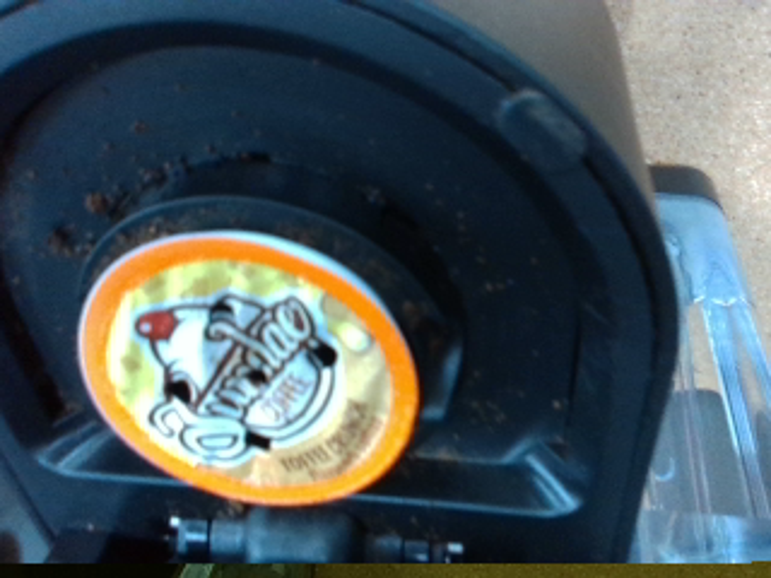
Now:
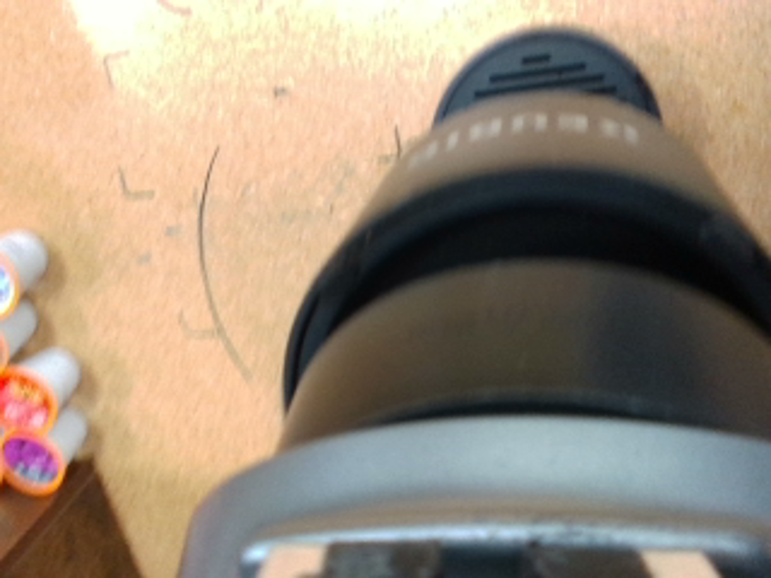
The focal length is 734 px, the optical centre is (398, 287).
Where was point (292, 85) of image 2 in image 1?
out of view
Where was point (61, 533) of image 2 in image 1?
out of view
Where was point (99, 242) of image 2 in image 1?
out of view
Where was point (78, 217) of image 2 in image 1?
out of view
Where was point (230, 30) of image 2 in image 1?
out of view
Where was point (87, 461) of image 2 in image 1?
out of view
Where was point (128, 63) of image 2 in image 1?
out of view
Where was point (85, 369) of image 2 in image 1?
out of view
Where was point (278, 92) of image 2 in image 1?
out of view
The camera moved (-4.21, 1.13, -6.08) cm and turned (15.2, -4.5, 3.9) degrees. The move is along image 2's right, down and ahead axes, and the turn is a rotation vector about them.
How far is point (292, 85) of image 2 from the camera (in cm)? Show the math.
Same point in image 1: out of view, so can't triangulate
Estimated depth ≈ 42.6 cm
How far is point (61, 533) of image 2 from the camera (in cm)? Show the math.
Same point in image 1: out of view, so can't triangulate
Estimated depth ≈ 52.6 cm
